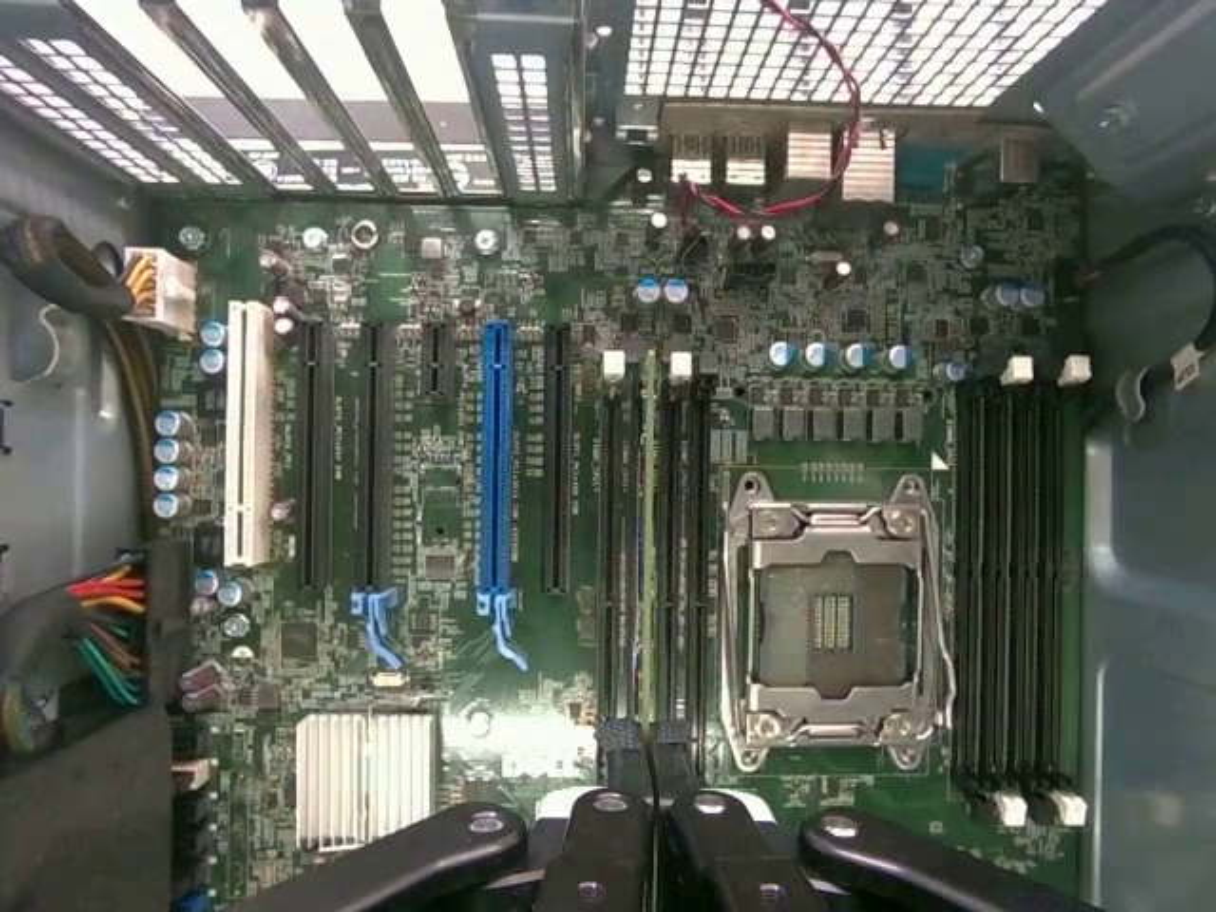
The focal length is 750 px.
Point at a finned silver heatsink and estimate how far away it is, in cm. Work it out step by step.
Location: (363, 776)
Edges: (297, 778), (437, 778)
Size in the image = 437 - 297 = 140 px
Actual size ≈ 4.6 cm
Depth = focal length * actual size / size in the image = 750 * 4.6 / 140 = 24.6 cm
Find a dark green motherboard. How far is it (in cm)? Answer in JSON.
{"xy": [436, 551], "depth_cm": 25.6}
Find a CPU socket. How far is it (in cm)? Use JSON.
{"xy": [833, 620], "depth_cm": 25.7}
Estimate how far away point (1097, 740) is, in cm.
25.6
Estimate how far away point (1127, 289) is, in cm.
24.3
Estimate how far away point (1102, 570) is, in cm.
25.9
